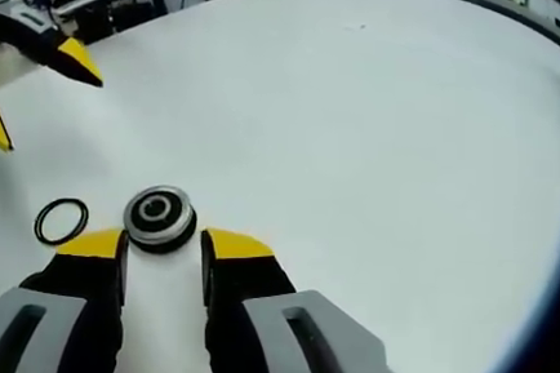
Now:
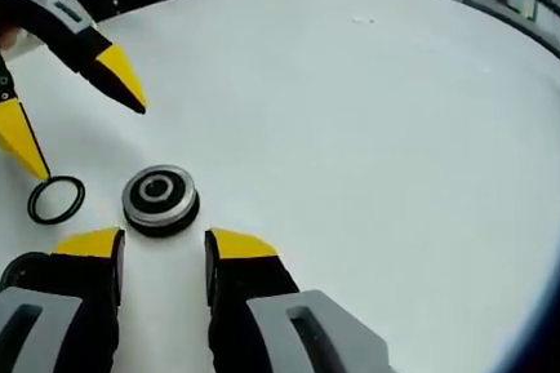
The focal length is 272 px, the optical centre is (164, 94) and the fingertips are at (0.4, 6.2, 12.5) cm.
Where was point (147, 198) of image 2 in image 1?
[147, 217]
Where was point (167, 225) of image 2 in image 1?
[166, 242]
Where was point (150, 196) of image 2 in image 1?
[149, 216]
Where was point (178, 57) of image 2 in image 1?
[172, 75]
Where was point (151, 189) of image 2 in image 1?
[150, 208]
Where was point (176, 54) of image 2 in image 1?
[169, 73]
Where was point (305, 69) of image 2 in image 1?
[296, 80]
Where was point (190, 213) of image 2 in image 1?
[187, 230]
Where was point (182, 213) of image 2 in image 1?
[180, 231]
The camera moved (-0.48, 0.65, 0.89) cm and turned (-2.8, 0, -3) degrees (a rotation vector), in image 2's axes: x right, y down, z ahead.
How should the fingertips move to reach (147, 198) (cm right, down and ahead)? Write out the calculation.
In image 1: (147, 217)
Lens distortion: small
Without the rotation = (147, 217) rotated by (2.8, 0, 3) degrees = (141, 200)
Parallax in x = 141 − 147 = -6 px, too small to triangulate
Depth ≈ 13.9 cm
Right of the camera ≈ -0.9 cm
Down from the camera ≈ 5.6 cm
From the fingertips = (right, down, depth) − fingertips = (-0.9, 5.6, 13.9) − (0.4, 6.2, 12.5) = (-1.3, -0.6, 1.4) cm
If I closed now, would that point be between the fingertips? maybe
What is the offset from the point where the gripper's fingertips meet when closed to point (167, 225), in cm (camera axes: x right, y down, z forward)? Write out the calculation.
In image 1: (166, 242)
Lens distortion: too large to triangulate
Depth ≈ 12.9 cm
Right of the camera ≈ 0.2 cm
Down from the camera ≈ 6.7 cm
From the fingertips = (right, down, depth) − fingertips = (0.2, 6.7, 12.9) − (0.4, 6.2, 12.5) = (-0.2, 0.5, 0.4) cm
If I closed now, would that point be between the fingertips? yes
